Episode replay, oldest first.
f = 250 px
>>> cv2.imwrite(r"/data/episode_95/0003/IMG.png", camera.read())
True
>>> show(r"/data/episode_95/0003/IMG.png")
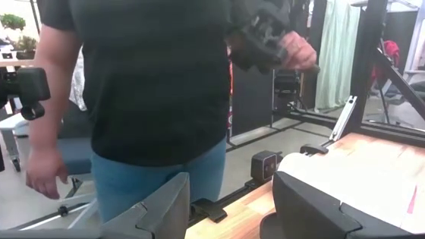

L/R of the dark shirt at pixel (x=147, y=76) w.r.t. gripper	Left.
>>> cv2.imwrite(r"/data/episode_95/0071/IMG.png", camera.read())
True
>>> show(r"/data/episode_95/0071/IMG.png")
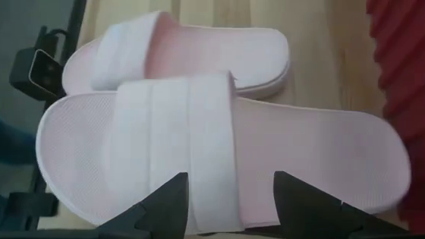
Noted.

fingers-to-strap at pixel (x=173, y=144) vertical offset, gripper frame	Up: 0.3 cm.
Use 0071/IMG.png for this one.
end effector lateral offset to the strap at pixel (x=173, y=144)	Left: 3.1 cm.
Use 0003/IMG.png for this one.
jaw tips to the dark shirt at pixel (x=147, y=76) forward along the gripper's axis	37.0 cm.
